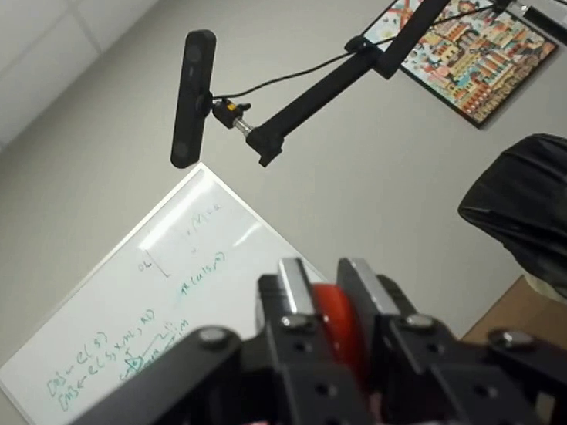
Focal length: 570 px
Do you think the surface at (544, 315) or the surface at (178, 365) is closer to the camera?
the surface at (178, 365)
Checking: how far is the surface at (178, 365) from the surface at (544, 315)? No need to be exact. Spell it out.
eight feet
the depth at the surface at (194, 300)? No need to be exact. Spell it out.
eight feet
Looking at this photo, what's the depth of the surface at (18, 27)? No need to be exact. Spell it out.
eight feet
